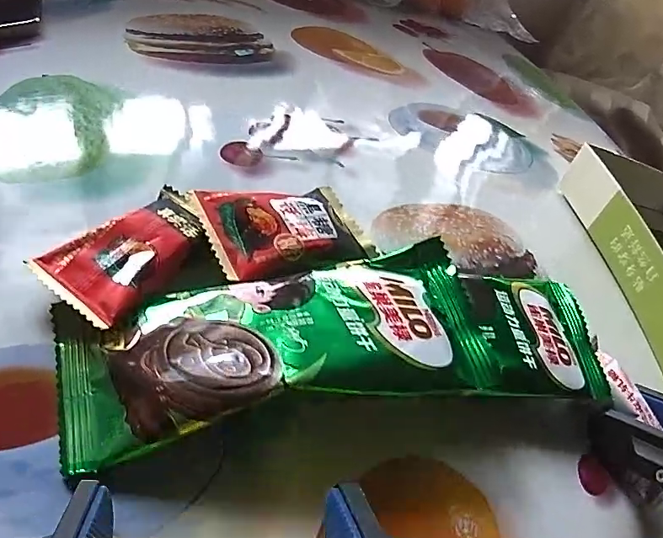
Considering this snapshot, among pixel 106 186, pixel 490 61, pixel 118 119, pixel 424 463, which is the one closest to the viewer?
pixel 424 463

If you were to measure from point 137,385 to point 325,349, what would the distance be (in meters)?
0.050

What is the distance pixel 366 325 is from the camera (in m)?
0.146

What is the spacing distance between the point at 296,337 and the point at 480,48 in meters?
0.435

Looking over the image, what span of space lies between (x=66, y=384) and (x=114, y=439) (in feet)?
0.078

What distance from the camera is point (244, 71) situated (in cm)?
27.7

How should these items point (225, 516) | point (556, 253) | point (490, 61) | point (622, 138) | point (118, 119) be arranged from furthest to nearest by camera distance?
point (622, 138) > point (490, 61) > point (556, 253) > point (118, 119) > point (225, 516)

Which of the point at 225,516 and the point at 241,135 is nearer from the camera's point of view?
the point at 225,516

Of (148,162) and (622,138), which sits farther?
(622,138)

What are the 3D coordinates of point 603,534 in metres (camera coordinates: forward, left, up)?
(0.157, -0.108, -0.090)

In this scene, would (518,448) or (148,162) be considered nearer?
(518,448)

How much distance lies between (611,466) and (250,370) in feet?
0.505

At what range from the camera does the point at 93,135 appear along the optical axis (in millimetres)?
203

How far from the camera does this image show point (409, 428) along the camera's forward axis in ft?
0.515

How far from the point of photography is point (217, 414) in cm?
12.1

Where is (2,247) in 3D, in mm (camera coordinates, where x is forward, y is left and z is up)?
(151, 110, 11)

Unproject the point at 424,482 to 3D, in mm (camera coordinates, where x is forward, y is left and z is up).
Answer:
(146, -30, -62)

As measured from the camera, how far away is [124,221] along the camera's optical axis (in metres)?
0.156

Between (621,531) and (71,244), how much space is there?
22.4 cm

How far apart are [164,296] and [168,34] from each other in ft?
0.716

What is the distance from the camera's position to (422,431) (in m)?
0.158

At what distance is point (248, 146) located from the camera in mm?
226

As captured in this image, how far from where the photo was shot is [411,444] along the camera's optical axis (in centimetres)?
15.3
